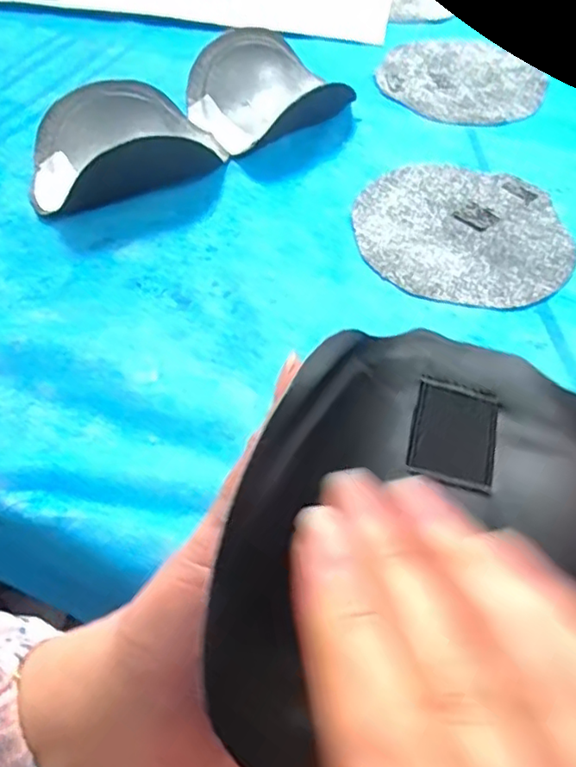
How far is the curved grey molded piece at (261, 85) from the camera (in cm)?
47.9
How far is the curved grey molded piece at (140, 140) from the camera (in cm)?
43.1
